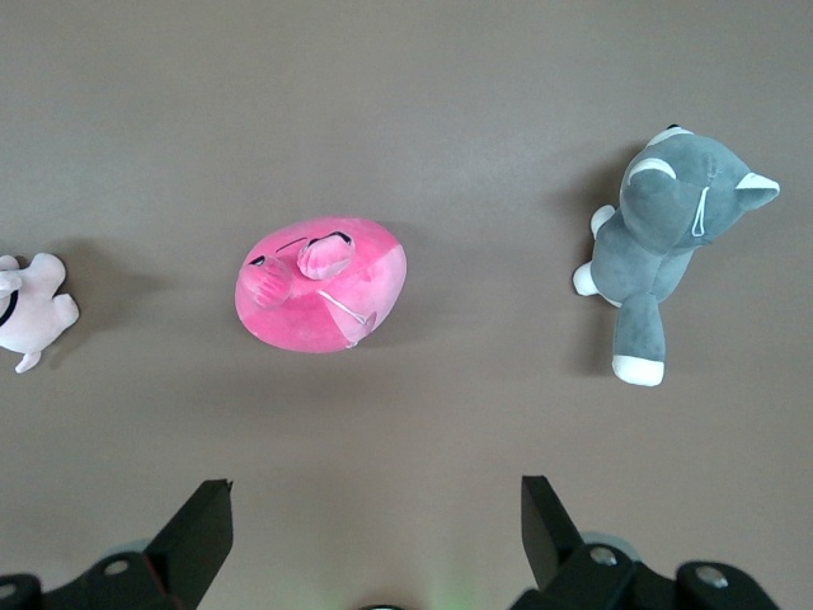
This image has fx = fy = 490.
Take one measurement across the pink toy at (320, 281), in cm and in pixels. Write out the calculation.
Real size ≈ 14.2 cm
Edges: (320, 217), (320, 352)
Size in pixels = 352 - 217 = 135 px
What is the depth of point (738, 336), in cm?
62.3
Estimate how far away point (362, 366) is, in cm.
63.6
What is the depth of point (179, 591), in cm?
11.7
